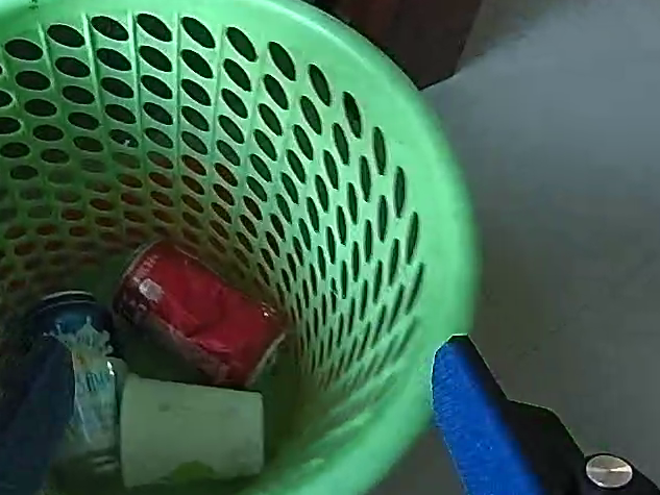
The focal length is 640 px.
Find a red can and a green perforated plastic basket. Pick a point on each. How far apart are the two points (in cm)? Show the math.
Red can: pixel (224, 331), depth ≈ 40.4 cm
Green perforated plastic basket: pixel (73, 120), depth ≈ 36.1 cm
Offset in the image plane ≈ 15.7 cm
Depth offset = 40.4 - 36.1 = 4.3 cm
Straight-line distance = sqrt(offset in the image plane^2 + depth offset^2) = sqrt(15.7^2 + 4.3^2) = 16.3 cm
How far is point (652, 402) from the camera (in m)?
0.986
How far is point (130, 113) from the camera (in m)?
0.369
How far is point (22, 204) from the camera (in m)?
0.373
